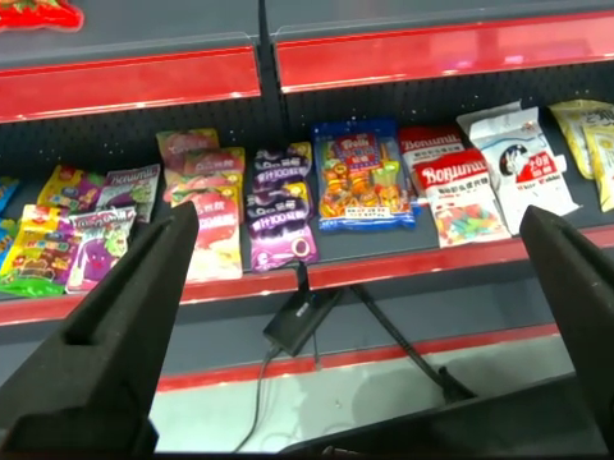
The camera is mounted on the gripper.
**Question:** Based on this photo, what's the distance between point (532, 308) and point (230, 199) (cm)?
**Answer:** about 79.4 centimeters

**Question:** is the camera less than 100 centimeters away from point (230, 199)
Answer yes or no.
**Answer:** yes

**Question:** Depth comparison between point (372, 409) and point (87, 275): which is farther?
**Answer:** point (372, 409)

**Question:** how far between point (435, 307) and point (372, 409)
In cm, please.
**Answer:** about 29.7 centimeters

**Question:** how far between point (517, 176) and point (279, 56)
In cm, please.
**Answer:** about 52.8 centimeters

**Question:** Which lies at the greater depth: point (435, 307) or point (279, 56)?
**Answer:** point (435, 307)

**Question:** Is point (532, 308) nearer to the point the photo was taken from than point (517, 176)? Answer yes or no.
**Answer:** no

